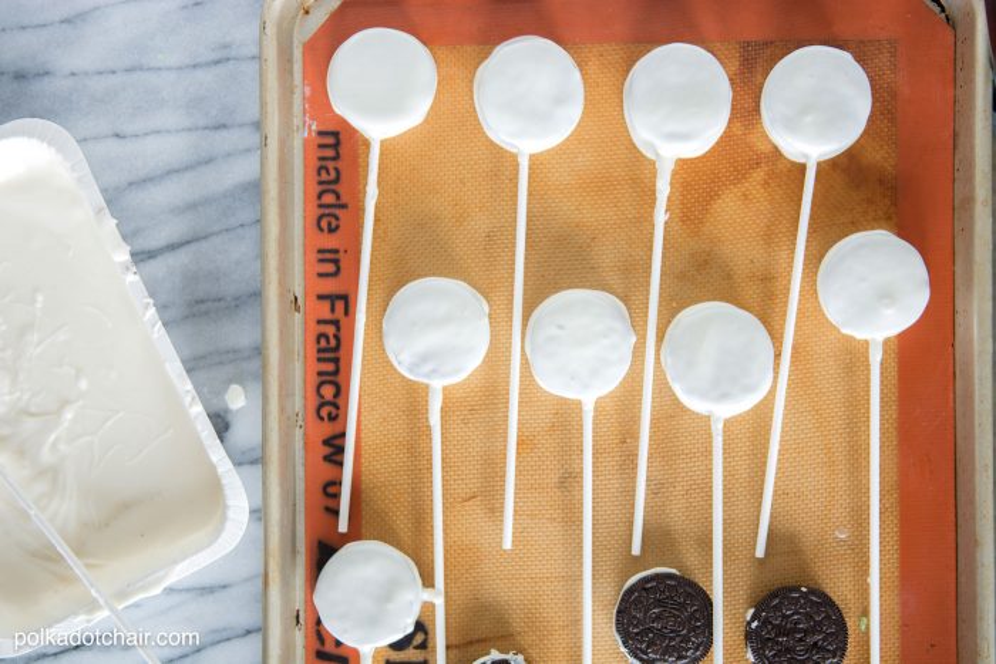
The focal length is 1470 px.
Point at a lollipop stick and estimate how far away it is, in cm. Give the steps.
Location: (652, 344)
Opposite edges: (635, 555), (663, 157)
Apparent size = √((663 - 635)² + (555 - 157)²) = 399 px
Physical size ≈ 18.3 cm
Depth = focal length · physical size / apparent size = 1470 · 18.3 / 399 = 67.4 cm
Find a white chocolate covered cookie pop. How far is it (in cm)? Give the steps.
Location: (670, 134)
Opposite edges: (632, 552), (683, 44)
Apparent size = √((683 - 632)² + (552 - 44)²) = 511 px
Physical size ≈ 23.0 cm
Depth = focal length · physical size / apparent size = 1470 · 23.0 / 511 = 66.2 cm
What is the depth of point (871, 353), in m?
0.673
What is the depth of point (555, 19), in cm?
69.0
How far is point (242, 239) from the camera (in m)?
0.754
